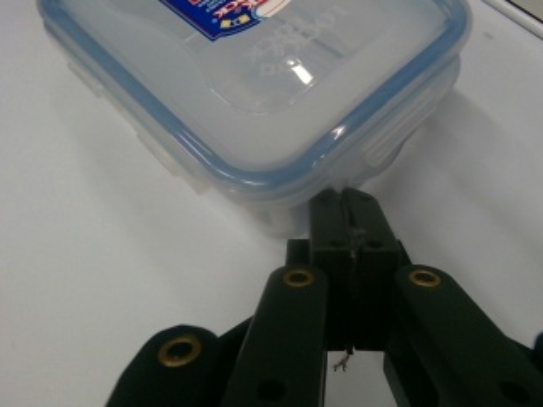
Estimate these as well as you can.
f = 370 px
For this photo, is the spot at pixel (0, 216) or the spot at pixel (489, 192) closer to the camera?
the spot at pixel (489, 192)
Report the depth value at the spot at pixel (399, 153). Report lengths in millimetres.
139 millimeters
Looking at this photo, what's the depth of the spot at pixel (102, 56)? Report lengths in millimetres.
115 millimeters
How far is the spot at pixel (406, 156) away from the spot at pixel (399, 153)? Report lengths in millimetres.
3 millimeters
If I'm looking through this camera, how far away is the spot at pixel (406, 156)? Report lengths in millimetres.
137 millimeters
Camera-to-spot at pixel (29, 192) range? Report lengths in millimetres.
156 millimeters
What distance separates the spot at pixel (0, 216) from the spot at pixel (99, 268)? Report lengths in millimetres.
51 millimeters
